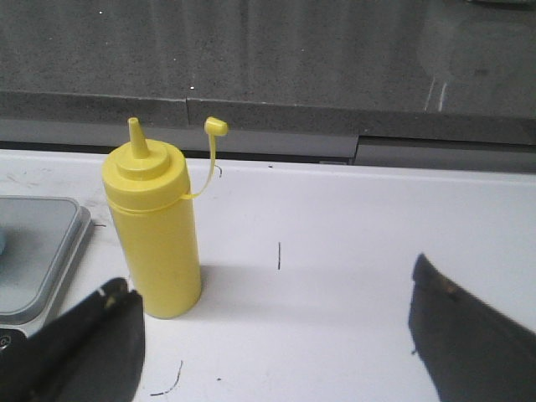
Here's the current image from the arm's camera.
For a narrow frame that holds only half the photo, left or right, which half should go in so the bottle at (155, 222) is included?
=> left
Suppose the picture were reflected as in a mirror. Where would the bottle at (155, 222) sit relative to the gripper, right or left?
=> right
